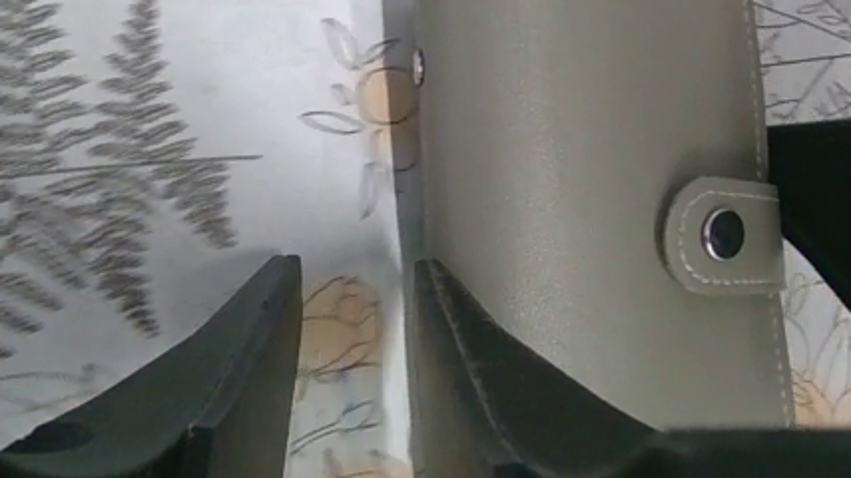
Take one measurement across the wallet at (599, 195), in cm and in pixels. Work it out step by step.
Actual size: about 6.6 cm
Endpoints: (425, 205), (769, 186)
Size in pixels = sqrt((769 - 425)^2 + (205 - 186)^2) = 345 px
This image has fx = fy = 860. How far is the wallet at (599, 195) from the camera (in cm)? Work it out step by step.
Distance = focal length * actual size / size in pixels = 860 * 6.6 / 345 = 16.5 cm
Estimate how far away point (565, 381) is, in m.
0.093
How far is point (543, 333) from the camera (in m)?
0.148
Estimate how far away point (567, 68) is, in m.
0.148
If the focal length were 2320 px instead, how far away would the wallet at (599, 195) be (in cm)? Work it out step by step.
Distance = focal length * actual size / size in pixels = 2320 * 6.6 / 345 = 44.4 cm
